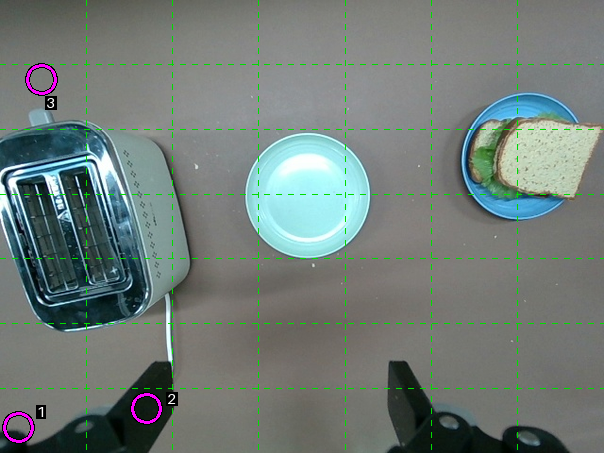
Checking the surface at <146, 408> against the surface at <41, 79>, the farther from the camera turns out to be the surface at <41, 79>.
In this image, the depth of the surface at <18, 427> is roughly 66.0 cm.
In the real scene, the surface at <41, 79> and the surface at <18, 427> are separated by 61.1 cm, point to point.
